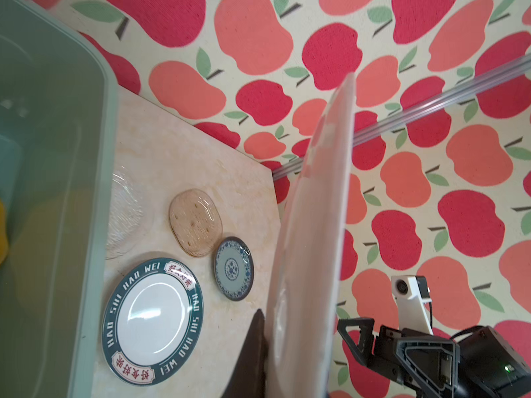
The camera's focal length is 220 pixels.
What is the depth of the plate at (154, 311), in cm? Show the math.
Physical size ≈ 17.4 cm
Edges: (106, 306), (198, 337)
Size in pixels = √((198 - 106)² + (337 - 306)²) = 97 px
Distance = focal length × physical size / size in pixels = 220 × 17.4 / 97 = 39.5 cm
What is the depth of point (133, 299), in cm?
36.6
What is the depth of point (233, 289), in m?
0.568
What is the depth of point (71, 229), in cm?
19.6
